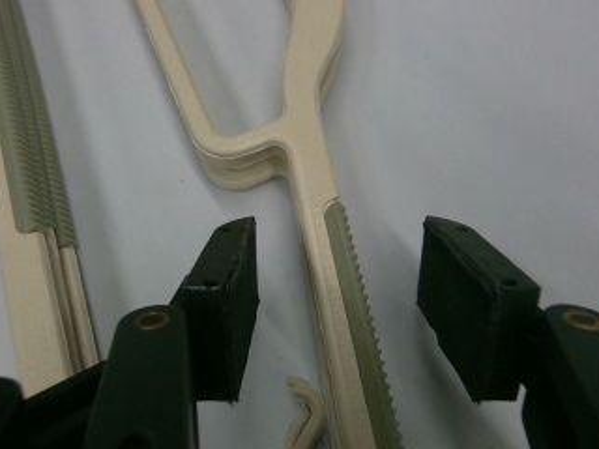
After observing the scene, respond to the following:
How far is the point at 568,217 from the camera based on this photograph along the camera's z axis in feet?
0.379

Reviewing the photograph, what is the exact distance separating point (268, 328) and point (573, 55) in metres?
0.135

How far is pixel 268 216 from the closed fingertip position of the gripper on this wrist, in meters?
0.024

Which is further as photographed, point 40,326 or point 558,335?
point 40,326

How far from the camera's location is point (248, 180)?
0.125 m

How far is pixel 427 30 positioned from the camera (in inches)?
5.68

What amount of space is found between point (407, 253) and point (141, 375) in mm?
81

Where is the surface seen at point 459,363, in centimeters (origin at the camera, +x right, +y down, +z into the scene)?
(3.1, 2.7, 7.7)

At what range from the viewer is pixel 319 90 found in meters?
0.124

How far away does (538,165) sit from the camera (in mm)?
122

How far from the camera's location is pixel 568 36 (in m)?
0.139

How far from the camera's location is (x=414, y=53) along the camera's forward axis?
0.141 metres

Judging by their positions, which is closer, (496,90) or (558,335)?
(558,335)

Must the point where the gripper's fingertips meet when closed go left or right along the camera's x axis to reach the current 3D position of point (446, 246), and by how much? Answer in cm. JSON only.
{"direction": "right", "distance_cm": 1.9}

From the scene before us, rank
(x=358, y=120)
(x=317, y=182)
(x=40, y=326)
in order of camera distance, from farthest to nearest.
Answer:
(x=358, y=120) > (x=317, y=182) > (x=40, y=326)

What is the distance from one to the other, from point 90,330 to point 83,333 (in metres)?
0.013

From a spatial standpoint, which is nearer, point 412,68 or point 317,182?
point 317,182

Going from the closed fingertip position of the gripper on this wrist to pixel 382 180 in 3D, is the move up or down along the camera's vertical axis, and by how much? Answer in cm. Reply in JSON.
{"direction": "up", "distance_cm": 2.0}

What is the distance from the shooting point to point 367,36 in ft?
0.476

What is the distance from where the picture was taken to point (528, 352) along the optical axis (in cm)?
6.7

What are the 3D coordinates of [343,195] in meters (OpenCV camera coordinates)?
(0.013, -0.009, 0.123)

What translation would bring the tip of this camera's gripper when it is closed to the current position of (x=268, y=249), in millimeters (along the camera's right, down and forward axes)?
(-19, 1, 7)

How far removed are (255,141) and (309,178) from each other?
21 millimetres

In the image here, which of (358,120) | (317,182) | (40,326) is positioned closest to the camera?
(40,326)

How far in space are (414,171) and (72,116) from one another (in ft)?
0.387

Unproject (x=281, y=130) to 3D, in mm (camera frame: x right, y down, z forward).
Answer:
(-5, -27, 116)

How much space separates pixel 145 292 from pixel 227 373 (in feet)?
0.189
